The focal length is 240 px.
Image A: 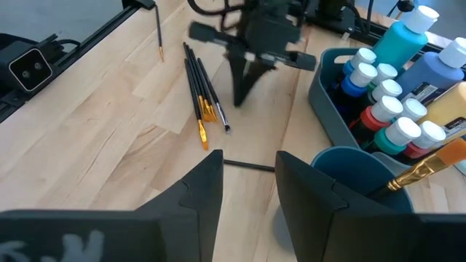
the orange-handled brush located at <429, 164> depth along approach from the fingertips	5.1 centimeters
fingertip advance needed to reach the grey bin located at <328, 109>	23.3 centimeters
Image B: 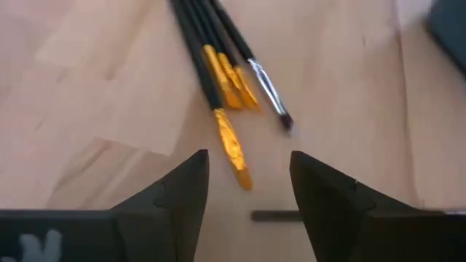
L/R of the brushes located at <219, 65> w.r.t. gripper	Left
